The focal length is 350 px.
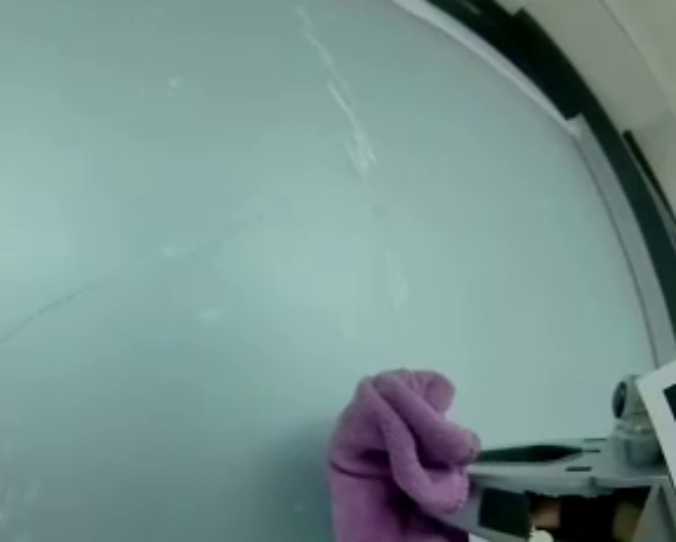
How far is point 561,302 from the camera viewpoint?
0.441 m

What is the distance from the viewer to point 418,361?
0.251m

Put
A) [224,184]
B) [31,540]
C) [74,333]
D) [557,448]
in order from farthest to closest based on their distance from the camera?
[224,184], [557,448], [74,333], [31,540]

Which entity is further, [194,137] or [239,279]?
[194,137]

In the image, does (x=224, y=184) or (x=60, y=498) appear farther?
(x=224, y=184)

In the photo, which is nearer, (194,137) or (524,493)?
(524,493)

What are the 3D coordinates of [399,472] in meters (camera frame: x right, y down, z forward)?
(0.028, 0.080, 0.132)

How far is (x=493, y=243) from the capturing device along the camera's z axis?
0.389 meters

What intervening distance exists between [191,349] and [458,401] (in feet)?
0.647

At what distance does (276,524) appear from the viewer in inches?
5.76

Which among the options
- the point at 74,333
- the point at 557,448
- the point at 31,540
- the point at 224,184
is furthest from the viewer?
the point at 224,184

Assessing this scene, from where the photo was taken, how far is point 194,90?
261 mm

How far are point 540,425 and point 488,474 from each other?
224 millimetres

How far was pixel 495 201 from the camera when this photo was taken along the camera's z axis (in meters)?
0.440

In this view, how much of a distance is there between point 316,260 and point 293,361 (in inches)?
2.90

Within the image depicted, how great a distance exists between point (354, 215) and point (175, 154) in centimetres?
13.4

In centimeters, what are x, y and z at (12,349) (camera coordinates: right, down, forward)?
(-14.7, 2.7, 11.8)

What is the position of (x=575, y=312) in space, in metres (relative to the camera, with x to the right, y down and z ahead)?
(0.319, 0.038, 0.461)

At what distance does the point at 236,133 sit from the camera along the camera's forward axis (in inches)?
10.22

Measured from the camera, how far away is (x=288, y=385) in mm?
187

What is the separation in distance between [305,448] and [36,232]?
188mm

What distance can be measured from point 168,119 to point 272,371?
18.8 centimetres

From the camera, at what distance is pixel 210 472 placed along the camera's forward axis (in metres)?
0.142
